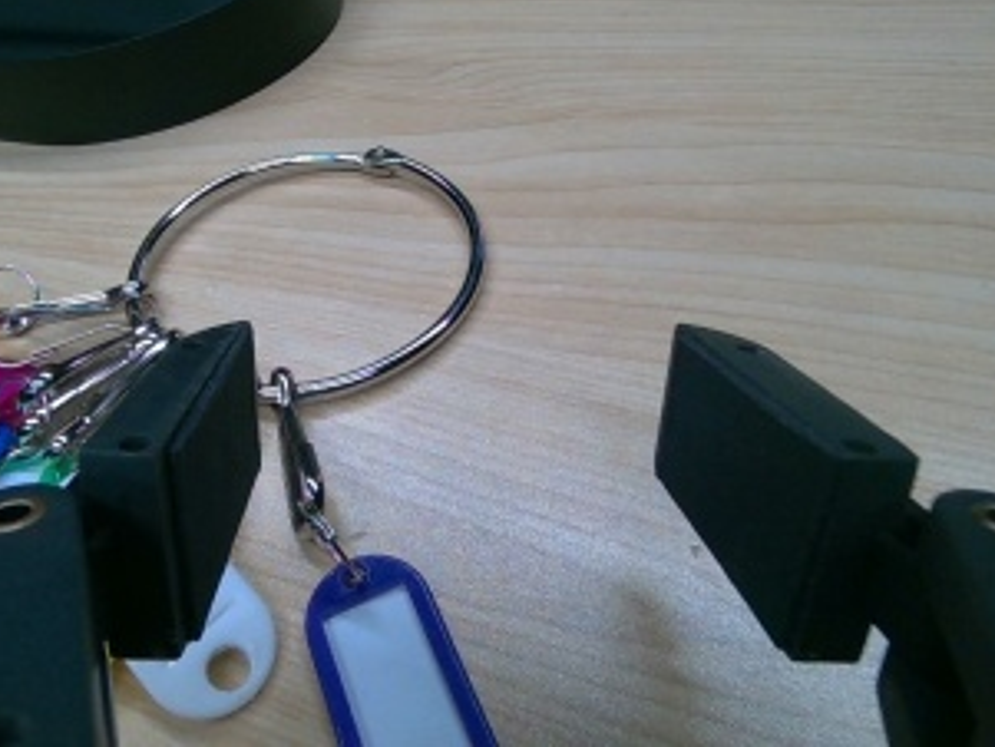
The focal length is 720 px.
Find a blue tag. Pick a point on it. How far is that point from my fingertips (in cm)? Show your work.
Where the fingertips would meet: at (458, 392), depth ≈ 11.2 cm
Blue tag: at (395, 685), depth ≈ 10.9 cm
Ahead = object depth - fingertip depth = 10.9 - 11.2 = -0.3 cm
Right of the fingertips ≈ -1.0 cm
Down from the fingertips ≈ 4.5 cm
Distance = √(ahead² + right² + down²) = √((-0.3)² + (-1.0)² + 4.5²) = 4.6 cm
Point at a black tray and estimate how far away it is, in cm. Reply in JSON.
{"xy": [24, 64], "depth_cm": 21.2}
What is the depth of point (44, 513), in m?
0.065
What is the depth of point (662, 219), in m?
0.172
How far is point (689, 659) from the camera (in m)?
0.109
